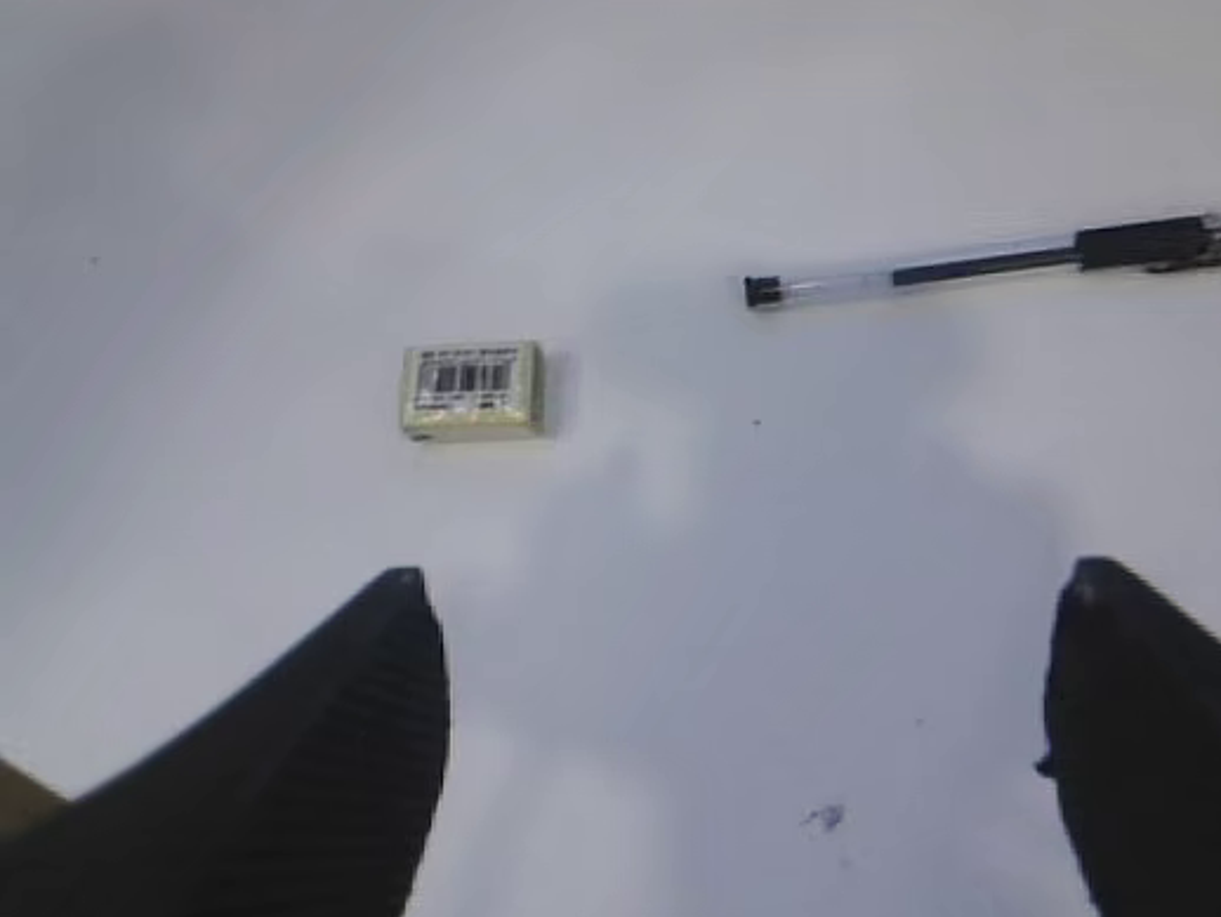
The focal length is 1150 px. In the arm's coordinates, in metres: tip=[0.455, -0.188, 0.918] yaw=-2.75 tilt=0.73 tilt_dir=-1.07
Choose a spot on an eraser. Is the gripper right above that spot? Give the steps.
Eraser: pixel (474, 392)
Going straight down, the gripper lands at: (794, 655)
Error right in the picture ~ -0.074 m
Error up in the picture ~ 0.062 m
Picture right, in the arm's axes = (cos(yaw), sin(yaw)) = (cos(-2.75), sin(-2.75)) = (-0.924, -0.382)
Picture up, in the arm's axes = (-sin(yaw), cos(yaw)) = (0.382, -0.924)
Move = error right * picture right + error up * picture up = -0.074 * (-0.924, -0.382) + 0.062 * (0.382, -0.924) = (0.092, -0.029) m
Target = tip + move = (0.455, -0.188) + (0.092, -0.029) = (0.547, -0.217) m
Length of the move = sqrt(0.092**2 + (-0.029)**2) = 0.096 m
Lined up (within 0.02 m)? 0.096 >= 0.02, so no
